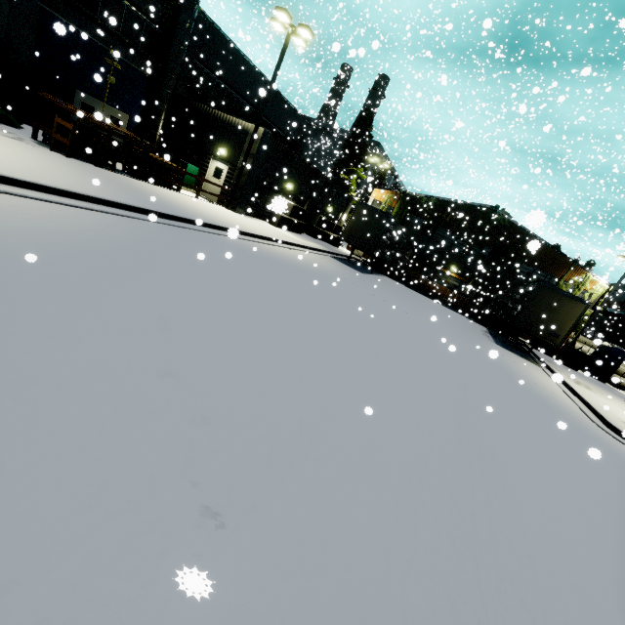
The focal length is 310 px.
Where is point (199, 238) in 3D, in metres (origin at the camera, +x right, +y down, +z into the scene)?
(-3.67, -2.40, 10.16)

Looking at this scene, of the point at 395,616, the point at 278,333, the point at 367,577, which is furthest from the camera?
the point at 278,333

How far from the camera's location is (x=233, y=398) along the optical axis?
12.0ft

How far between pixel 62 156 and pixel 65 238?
8.35 meters

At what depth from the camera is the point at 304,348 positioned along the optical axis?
5848mm

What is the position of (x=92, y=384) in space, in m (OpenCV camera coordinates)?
(-2.08, 0.68, 2.95)

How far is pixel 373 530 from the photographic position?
2.85 m

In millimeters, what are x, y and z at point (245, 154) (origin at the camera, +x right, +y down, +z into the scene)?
(-3826, -9021, 17875)

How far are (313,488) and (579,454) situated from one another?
7676mm

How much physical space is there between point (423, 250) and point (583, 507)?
31.6 m

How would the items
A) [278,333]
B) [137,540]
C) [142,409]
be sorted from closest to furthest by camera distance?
[137,540] < [142,409] < [278,333]

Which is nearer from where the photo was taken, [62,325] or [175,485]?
[175,485]

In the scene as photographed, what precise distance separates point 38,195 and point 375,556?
9.09 meters

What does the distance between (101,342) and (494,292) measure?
3537 cm

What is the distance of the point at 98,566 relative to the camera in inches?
70.8

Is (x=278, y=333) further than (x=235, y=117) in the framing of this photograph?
No

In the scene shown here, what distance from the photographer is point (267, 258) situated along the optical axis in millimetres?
12055

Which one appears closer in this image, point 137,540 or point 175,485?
point 137,540

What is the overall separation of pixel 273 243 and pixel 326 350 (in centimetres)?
1065

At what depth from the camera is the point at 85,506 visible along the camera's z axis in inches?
80.3

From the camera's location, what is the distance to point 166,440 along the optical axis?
2.75m

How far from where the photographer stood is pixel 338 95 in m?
58.6

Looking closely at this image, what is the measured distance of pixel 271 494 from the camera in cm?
273
